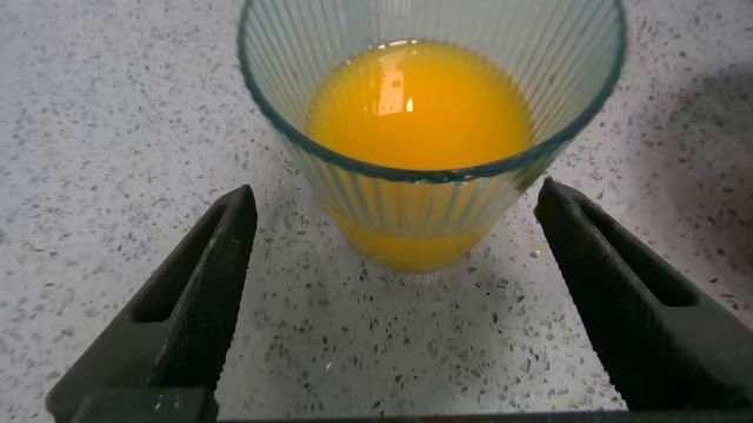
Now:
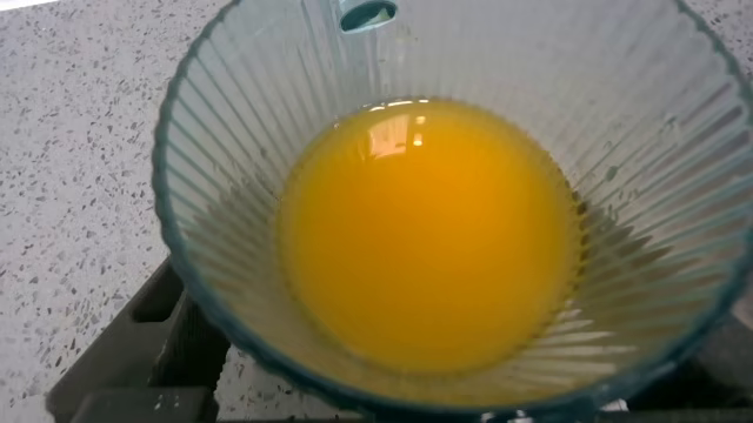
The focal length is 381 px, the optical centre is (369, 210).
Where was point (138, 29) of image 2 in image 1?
out of view
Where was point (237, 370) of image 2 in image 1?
[264, 252]
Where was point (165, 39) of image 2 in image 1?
out of view
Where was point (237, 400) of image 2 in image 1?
[264, 273]
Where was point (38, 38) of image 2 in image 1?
out of view
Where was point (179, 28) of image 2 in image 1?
out of view
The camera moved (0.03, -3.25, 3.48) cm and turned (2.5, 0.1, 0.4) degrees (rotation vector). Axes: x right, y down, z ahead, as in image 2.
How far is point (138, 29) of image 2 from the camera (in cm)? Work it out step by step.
Match in image 1: out of view, so can't triangulate
Depth by eye ≈ 22.9 cm
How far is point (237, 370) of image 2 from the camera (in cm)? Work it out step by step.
Match in image 1: (264, 252)
Lens distortion: small
Corrected for the turn = (264, 252) rotated by (-2.5, -0.1, -0.4) degrees = (263, 270)
Shift in y = 270 − 370 = -100 px
Pixels from centre = 270 − 210 = 60 px
Depth = (focal length × move down − pixels from centre × move ahead) / shift = (381 × (-3.25) − 60 × 3.48) / (-100) = (-1238.25 − 208.8) / (-100) = -1447.05 / (-100) = 14.5 cm
